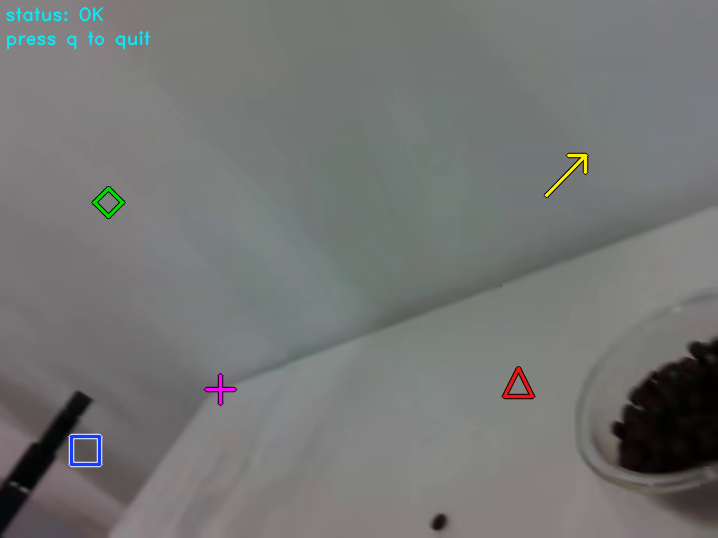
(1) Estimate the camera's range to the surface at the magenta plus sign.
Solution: About 36.9 inches.
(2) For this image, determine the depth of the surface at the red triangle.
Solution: Approximately 18.1 inches.
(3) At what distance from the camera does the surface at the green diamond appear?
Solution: It's roughly 29.1 inches from the lens.
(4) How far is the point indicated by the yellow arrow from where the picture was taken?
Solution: 17.9 inches.
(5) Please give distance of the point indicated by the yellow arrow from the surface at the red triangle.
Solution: Looks like 6.2 inches.
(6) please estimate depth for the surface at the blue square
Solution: 54.8 inches.
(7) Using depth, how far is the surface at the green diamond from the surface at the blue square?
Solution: ~33.0 inches
